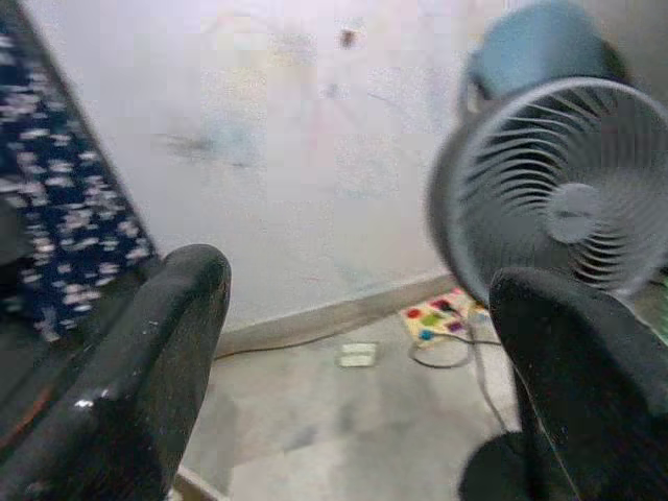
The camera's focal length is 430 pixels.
Which is the more distant of point <620, 341> and point <587, 223>?
A) point <587, 223>
B) point <620, 341>
Answer: A
So how far away from us is point <539, 90> in this picture?
A) 198 mm
B) 821 mm
C) 1671 mm
D) 403 mm
Answer: D
What's the depth to point <587, 136>?
A) 416 mm
B) 295 mm
Answer: A
So how far away from us is point <481, 265> in this picture?
A) 116 mm
B) 59 mm
C) 228 mm
D) 448 mm
Answer: D
What's the z-distance of point <508, 74> from the camera?
A) 518 mm
B) 1032 mm
Answer: B
need distance point <152, 373> to point <620, 341>
A) 69 mm
B) 33 mm
Answer: A
